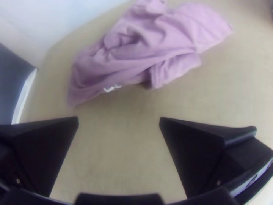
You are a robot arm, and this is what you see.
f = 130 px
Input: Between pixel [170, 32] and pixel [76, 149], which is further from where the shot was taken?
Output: Pixel [76, 149].
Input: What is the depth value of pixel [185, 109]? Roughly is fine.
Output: About 15 centimeters.
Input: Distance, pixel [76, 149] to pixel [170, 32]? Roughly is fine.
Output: About 23 centimeters.
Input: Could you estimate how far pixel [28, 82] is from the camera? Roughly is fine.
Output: About 75 centimeters.
